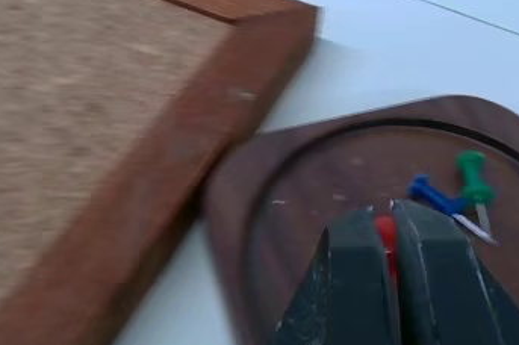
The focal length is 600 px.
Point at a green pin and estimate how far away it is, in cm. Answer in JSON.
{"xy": [475, 191], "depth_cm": 14.2}
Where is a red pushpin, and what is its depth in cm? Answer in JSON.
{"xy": [385, 223], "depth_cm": 9.2}
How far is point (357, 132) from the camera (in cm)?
15.4
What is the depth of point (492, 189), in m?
0.147
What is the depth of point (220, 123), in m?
0.146
